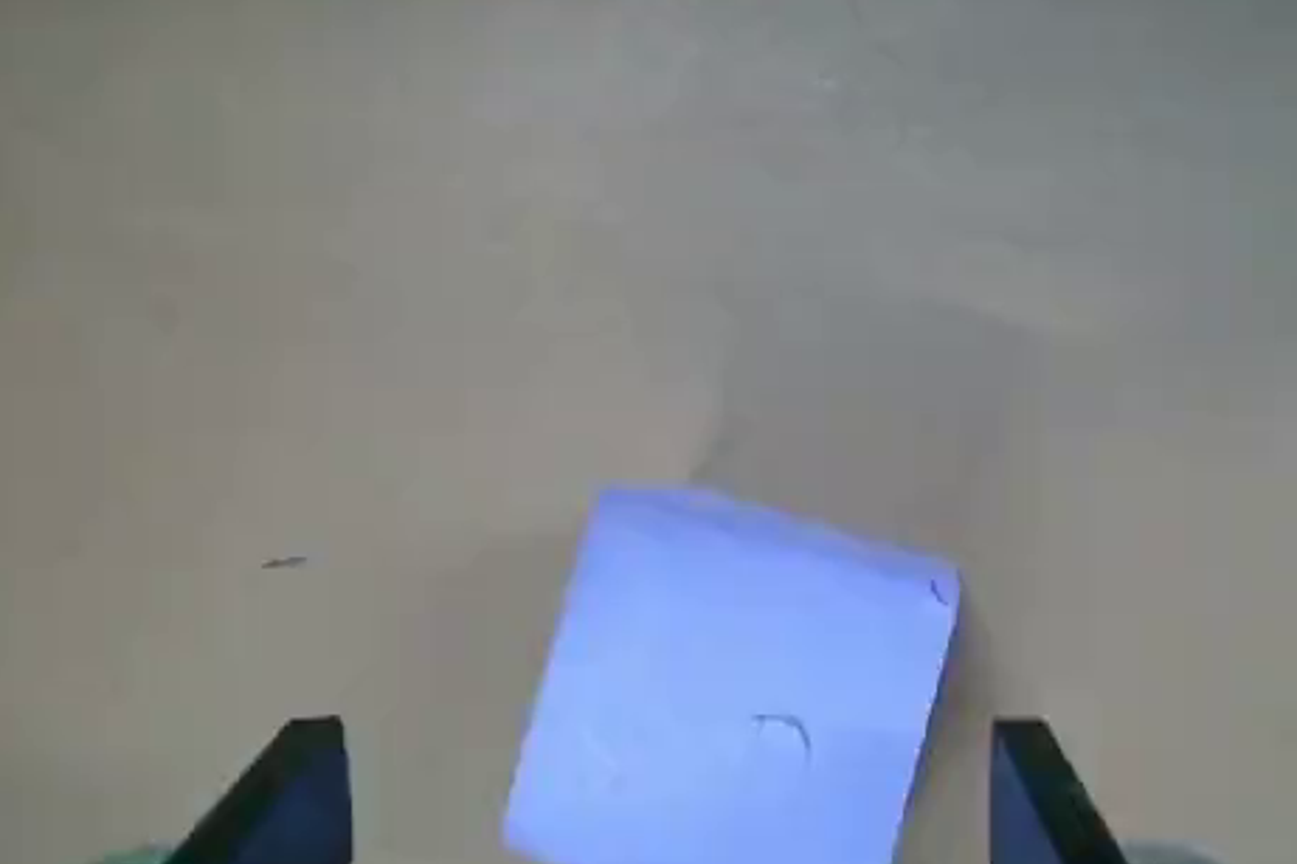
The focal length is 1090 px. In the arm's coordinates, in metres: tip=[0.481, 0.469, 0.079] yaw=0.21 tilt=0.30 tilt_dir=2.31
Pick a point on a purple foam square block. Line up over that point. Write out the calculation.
Purple foam square block: at (741, 719)
Where the gripper would land: (703, 706)
Error right in the picture ≈ 0.007 m
Error up in the picture ≈ -0.002 m
Picture right, in the arm's axes = (cos(yaw), sin(yaw)) = (cos(0.21), sin(0.21)) = (0.978, 0.208)
Picture up, in the arm's axes = (-sin(yaw), cos(yaw)) = (-0.208, 0.978)
Move = error right × picture right + error up × picture up = 0.007 × (0.978, 0.208) + (-0.002) × (-0.208, 0.978) = (0.007, 0.000) m
New position = tip + move = (0.481, 0.469) + (0.007, 0.000) = (0.488, 0.469) m
Length of the move = √(0.007² + 0.000²) = 0.007 m
Lined up before moving (within 0.02 m)? 0.007 < 0.02, so yes
